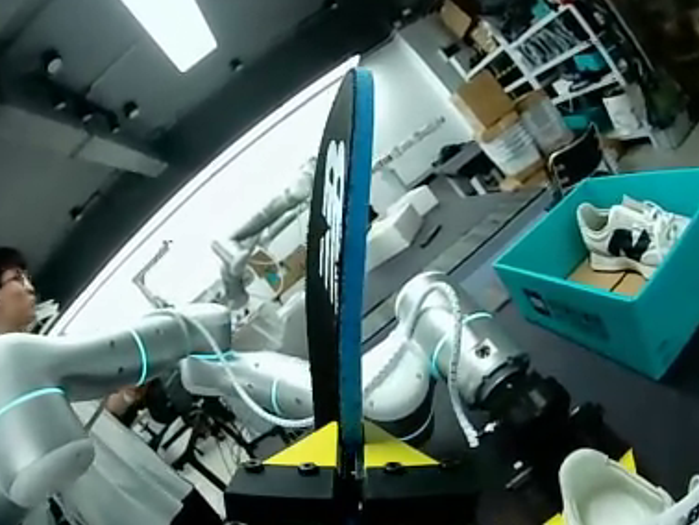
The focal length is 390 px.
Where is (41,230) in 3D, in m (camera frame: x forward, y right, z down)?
(3.796, -3.909, -0.468)

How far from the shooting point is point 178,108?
416.4 centimetres

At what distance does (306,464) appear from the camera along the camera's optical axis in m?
0.082

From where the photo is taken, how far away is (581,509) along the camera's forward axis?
265 millimetres

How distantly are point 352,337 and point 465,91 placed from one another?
2804 mm

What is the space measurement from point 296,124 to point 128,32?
2442mm

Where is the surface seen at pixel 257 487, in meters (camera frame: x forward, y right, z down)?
(0.073, -0.020, 0.049)

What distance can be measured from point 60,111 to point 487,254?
302.9 cm

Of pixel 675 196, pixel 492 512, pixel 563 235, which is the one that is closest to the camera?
pixel 492 512

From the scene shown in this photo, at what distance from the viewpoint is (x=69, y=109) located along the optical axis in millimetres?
2337

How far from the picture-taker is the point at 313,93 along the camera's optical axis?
14.671 ft

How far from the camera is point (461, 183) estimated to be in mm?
3837

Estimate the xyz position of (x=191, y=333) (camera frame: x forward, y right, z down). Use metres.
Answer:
(0.610, -0.267, 0.118)

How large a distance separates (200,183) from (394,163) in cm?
233.9

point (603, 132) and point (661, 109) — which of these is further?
point (603, 132)

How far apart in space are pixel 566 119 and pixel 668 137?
1.263 m

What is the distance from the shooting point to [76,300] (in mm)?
4359

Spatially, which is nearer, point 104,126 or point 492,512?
point 492,512

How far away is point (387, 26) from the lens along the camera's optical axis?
177.14 inches

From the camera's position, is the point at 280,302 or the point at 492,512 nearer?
the point at 492,512

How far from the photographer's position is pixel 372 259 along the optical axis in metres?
2.122

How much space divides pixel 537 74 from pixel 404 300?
391.9cm

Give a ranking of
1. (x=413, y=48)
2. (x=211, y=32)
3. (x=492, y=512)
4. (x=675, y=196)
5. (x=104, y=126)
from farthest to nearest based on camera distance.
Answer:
(x=413, y=48), (x=104, y=126), (x=211, y=32), (x=675, y=196), (x=492, y=512)
